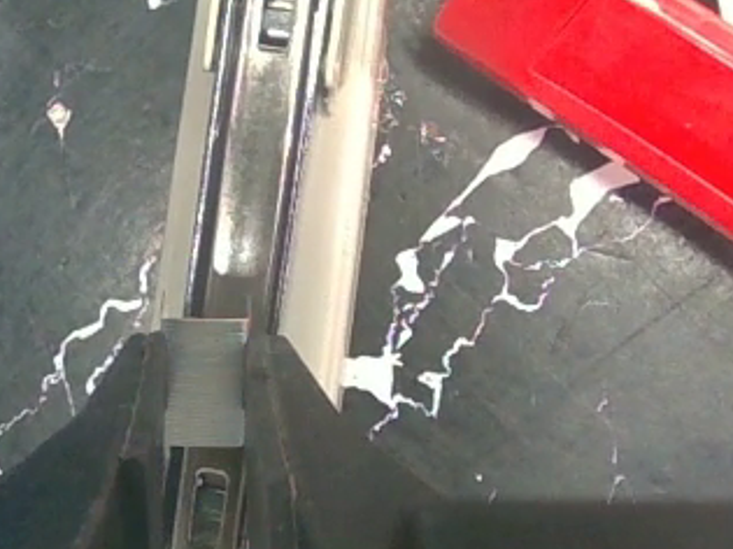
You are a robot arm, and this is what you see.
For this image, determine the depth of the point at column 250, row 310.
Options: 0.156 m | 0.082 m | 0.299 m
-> 0.156 m
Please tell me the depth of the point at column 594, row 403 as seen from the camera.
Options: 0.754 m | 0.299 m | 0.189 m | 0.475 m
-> 0.189 m
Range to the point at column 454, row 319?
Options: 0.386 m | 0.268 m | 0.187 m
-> 0.187 m
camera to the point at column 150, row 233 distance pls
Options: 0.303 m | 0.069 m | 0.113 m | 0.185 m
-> 0.185 m
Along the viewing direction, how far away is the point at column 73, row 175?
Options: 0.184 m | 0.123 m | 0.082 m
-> 0.184 m
